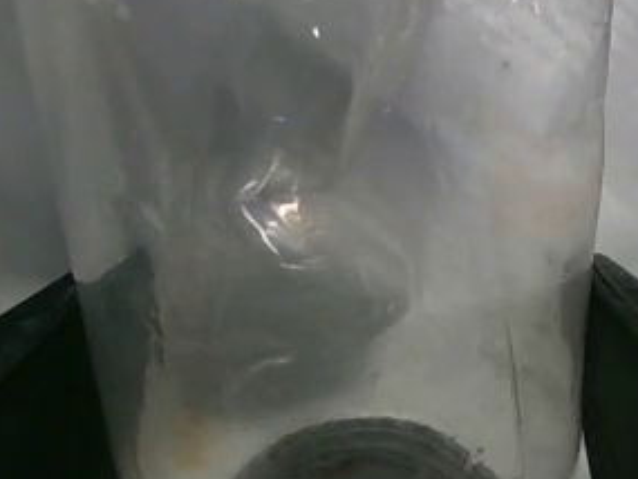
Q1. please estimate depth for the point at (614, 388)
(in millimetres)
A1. 117

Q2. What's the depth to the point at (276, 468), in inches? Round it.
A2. 5

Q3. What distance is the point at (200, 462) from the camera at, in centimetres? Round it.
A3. 13

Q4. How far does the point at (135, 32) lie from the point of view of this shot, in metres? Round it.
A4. 0.13

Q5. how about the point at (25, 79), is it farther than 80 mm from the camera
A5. yes

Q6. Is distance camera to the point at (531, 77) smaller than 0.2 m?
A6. yes

